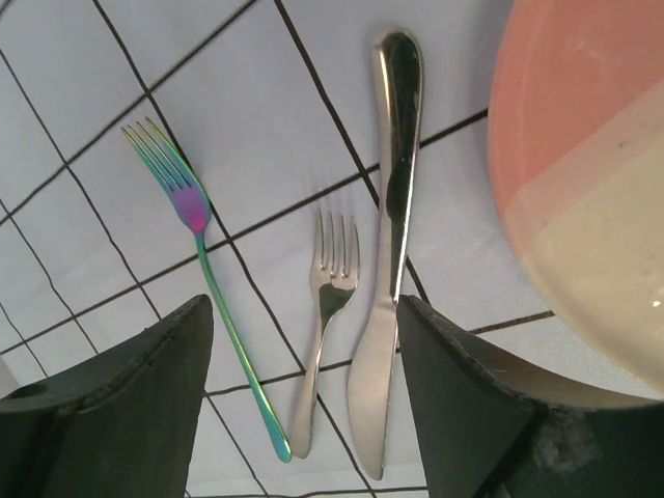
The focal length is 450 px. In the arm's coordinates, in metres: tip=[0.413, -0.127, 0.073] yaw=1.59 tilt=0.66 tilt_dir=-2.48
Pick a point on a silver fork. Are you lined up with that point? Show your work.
Silver fork: pixel (335, 259)
Spot straight below the gripper: (361, 246)
Offset right in the picture: about -0.012 m
Offset up in the picture: about -0.009 m
Picture right, in the arm's axes = (cos(yaw), sin(yaw)) = (cos(1.59), sin(1.59)) = (-0.019, 1.000)
Picture up, in the arm's axes = (-sin(yaw), cos(yaw)) = (-1.000, -0.019)
Move = offset right * picture right + offset up * picture up = -0.012 * (-0.019, 1.000) + (-0.009) * (-1.000, -0.019) = (0.009, -0.012) m
Target = tip + move = (0.413, -0.127) + (0.009, -0.012) = (0.422, -0.139) m
Distance to move = sqrt(0.009^2 + (-0.012)^2) = 0.015 m
Lined up (within 0.02 m)? 0.015 < 0.02, so yes
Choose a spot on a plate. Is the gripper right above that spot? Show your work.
Plate: pixel (616, 139)
Spot straight below the gripper: (361, 246)
Offset right in the picture: about 0.086 m
Offset up in the picture: about 0.052 m
Picture right, in the arm's axes = (cos(yaw), sin(yaw)) = (cos(1.59), sin(1.59)) = (-0.019, 1.000)
Picture up, in the arm's axes = (-sin(yaw), cos(yaw)) = (-1.000, -0.019)
Move = offset right * picture right + offset up * picture up = 0.086 * (-0.019, 1.000) + 0.052 * (-1.000, -0.019) = (-0.054, 0.085) m
Target = tip + move = (0.413, -0.127) + (-0.054, 0.085) = (0.359, -0.042) m
Distance to move = sqrt((-0.054)^2 + 0.085^2) = 0.101 m
Lined up (within 0.02 m)? 0.101 >= 0.02, so no
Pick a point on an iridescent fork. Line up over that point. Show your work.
Iridescent fork: pixel (162, 158)
Spot straight below the gripper: (361, 246)
Offset right in the picture: about -0.102 m
Offset up in the picture: about 0.034 m
Picture right, in the arm's axes = (cos(yaw), sin(yaw)) = (cos(1.59), sin(1.59)) = (-0.019, 1.000)
Picture up, in the arm's axes = (-sin(yaw), cos(yaw)) = (-1.000, -0.019)
Move = offset right * picture right + offset up * picture up = -0.102 * (-0.019, 1.000) + 0.034 * (-1.000, -0.019) = (-0.032, -0.103) m
Target = tip + move = (0.413, -0.127) + (-0.032, -0.103) = (0.381, -0.230) m
Distance to move = sqrt((-0.032)^2 + (-0.103)^2) = 0.108 m
Lined up already (within 0.02 m)? 0.108 >= 0.02, so no
